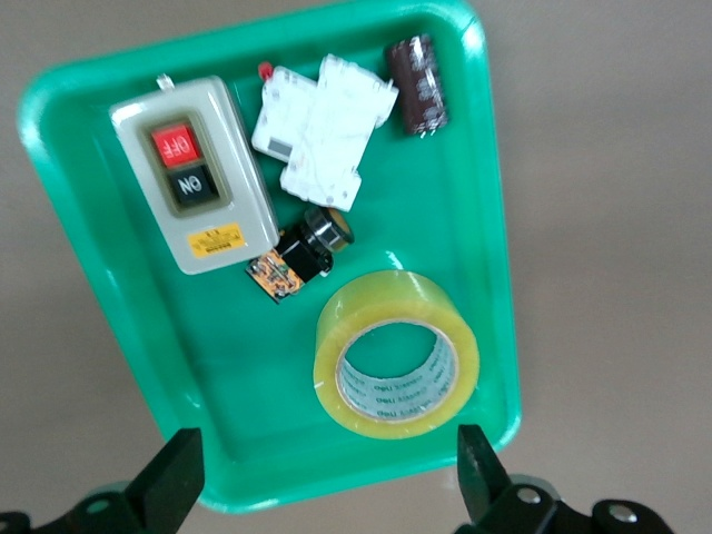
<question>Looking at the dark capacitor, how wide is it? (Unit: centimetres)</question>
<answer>around 2.3 cm</answer>
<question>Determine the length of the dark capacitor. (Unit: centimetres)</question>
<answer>around 5.1 cm</answer>
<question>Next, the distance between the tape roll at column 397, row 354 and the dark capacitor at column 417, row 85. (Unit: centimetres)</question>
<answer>around 19.5 cm</answer>
